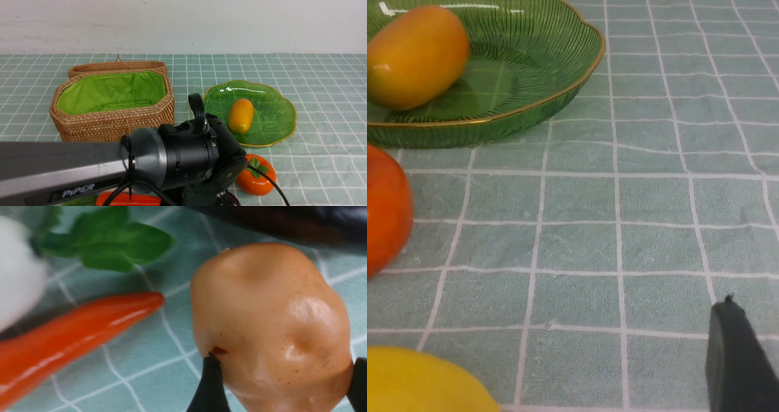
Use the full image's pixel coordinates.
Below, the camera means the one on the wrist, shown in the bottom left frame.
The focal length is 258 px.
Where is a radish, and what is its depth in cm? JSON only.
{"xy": [17, 280], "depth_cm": 12.5}
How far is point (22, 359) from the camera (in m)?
0.145
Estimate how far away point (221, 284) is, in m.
0.105
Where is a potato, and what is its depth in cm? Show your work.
Position in the image: (270, 314)
Edge pixels: (193, 327), (349, 327)
Size in pixels = 349 - 193 = 156 px
True size ≈ 6.3 cm
Distance from the camera = focal length * true size / size in pixels = 258 * 6.3 / 156 = 10.4 cm
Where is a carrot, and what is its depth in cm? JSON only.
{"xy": [72, 332], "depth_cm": 14.3}
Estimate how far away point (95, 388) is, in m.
0.178
